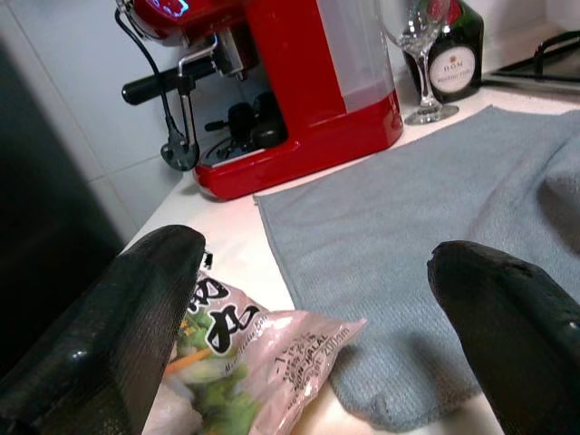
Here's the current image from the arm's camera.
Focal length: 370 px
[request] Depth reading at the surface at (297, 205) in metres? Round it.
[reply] 0.34 m
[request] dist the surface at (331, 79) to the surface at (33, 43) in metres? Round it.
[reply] 0.49 m
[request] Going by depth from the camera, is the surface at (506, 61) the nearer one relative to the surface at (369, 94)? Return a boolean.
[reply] False
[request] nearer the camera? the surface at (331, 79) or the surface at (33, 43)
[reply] The surface at (331, 79)
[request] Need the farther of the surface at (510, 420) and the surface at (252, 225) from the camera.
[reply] The surface at (252, 225)
